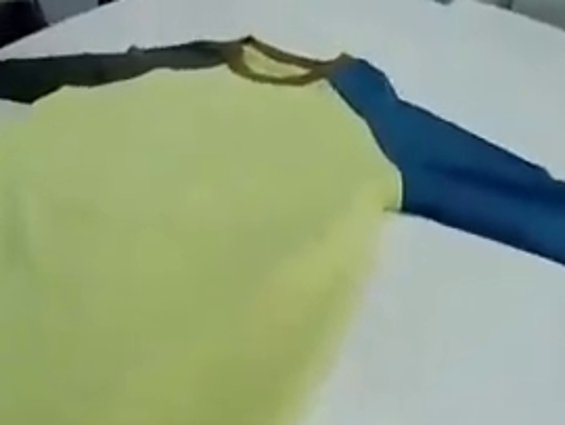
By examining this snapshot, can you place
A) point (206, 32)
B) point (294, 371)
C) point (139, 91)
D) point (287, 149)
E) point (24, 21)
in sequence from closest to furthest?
point (294, 371) < point (287, 149) < point (139, 91) < point (206, 32) < point (24, 21)

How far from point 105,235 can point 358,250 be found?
0.15 meters

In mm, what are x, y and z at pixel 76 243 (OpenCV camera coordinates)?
(-126, 18, 250)

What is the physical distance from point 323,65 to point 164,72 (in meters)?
0.17

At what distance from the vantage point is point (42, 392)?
173 millimetres

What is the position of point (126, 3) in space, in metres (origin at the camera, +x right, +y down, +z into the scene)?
(-0.304, -0.427, 0.782)

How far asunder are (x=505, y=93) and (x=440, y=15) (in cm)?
36.0

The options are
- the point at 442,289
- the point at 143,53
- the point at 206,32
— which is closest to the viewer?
the point at 442,289

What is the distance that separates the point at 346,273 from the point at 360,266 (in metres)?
0.01

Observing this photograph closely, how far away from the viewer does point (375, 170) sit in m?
0.31

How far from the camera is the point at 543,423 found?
169 mm

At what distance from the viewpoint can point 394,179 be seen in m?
0.30

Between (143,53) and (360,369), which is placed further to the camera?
(143,53)

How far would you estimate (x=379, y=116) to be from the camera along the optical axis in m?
0.37

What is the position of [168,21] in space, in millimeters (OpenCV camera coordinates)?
(-174, -304, 639)

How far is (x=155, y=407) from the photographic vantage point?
174mm

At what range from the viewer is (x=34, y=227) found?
0.26m

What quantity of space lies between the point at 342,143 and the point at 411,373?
0.19 metres

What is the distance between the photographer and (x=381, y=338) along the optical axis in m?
0.21

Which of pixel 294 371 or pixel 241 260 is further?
pixel 241 260

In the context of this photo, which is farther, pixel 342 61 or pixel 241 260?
pixel 342 61

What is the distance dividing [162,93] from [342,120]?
6.80 inches

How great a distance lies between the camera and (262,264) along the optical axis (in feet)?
0.79
